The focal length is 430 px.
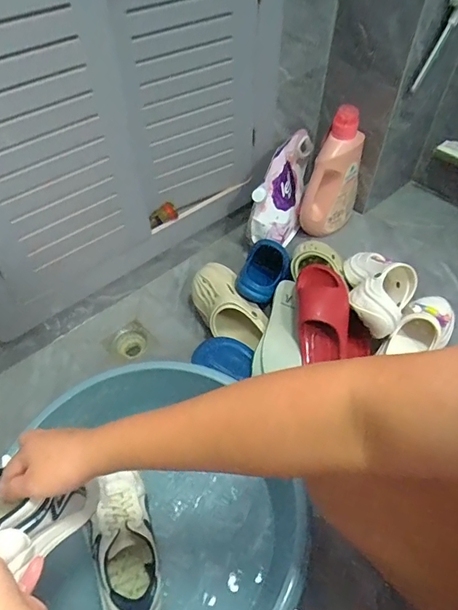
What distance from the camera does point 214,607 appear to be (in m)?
0.656

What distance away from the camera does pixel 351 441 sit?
0.983 ft

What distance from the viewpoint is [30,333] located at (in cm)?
93.1

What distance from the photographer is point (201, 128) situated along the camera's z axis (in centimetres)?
102.0

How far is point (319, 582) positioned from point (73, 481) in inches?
19.36

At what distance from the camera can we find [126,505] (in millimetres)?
708

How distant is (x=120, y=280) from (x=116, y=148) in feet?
1.067

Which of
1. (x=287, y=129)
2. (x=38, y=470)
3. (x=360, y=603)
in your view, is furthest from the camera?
(x=287, y=129)

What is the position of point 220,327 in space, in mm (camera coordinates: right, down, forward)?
(-19, 49, 950)

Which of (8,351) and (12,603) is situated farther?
(8,351)

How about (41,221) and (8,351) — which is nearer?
(41,221)

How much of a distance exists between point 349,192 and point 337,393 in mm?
948

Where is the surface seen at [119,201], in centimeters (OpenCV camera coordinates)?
(-23.4, -22.1, 91.3)

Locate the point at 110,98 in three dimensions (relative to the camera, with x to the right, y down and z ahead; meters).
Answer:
(-0.207, -0.361, 0.746)

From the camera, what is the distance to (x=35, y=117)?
27.10 inches

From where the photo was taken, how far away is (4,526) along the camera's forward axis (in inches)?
14.73

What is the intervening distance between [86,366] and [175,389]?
0.294 meters

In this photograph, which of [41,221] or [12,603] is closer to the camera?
[12,603]

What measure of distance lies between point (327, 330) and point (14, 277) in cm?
61.7

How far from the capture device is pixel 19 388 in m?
0.889

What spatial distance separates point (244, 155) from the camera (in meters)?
1.062

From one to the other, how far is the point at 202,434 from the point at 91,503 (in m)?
0.257

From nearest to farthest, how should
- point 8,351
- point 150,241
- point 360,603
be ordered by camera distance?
point 360,603 < point 8,351 < point 150,241
